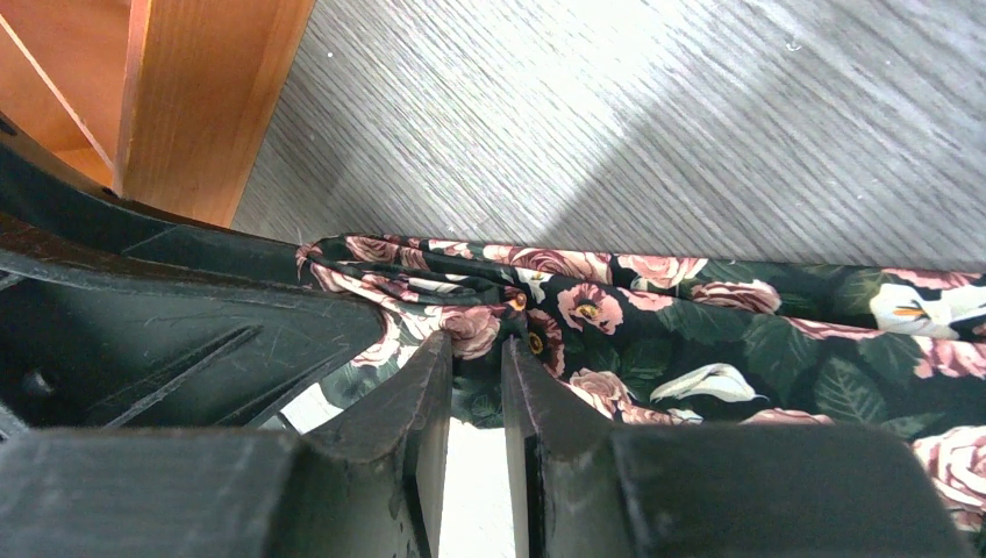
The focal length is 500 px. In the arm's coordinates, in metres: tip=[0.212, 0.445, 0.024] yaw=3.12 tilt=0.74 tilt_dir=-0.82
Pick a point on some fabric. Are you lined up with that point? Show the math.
Fabric: at (683, 340)
Going straight down, the gripper lands at: (476, 346)
Offset right in the image: about 0.057 m
Offset up in the image: about 0.016 m
Image right, in the arm's axes = (cos(yaw), sin(yaw)) = (cos(3.12), sin(3.12)) = (-1.000, 0.022)
Image up, in the arm's axes = (-sin(yaw), cos(yaw)) = (-0.022, -1.000)
Move = offset right * image right + offset up * image up = 0.057 * (-1.000, 0.022) + 0.016 * (-0.022, -1.000) = (-0.057, -0.015) m
New position = tip + move = (0.212, 0.445) + (-0.057, -0.015) = (0.155, 0.430) m
Distance to move = sqrt((-0.057)^2 + (-0.015)^2) = 0.059 m
Lined up (within 0.02 m)? 0.059 >= 0.02, so no
